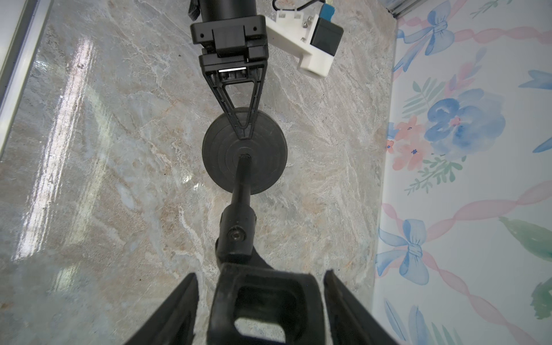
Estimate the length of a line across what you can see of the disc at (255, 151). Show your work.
Real size: about 10.9 cm
Edge pixels: (202, 157), (287, 149)
Size in pixels = sqrt((287 - 202)^2 + (157 - 149)^2) = 85 px
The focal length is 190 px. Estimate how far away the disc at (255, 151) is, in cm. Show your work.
Depth = focal length * real size / size in pixels = 190 * 10.9 / 85 = 24.4 cm
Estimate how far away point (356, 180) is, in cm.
50.3
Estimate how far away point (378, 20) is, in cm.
56.4
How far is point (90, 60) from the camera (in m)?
0.25
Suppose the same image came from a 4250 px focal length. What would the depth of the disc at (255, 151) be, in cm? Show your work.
Depth = focal length * real size / size in pixels = 4250 * 10.9 / 85 = 545.0 cm
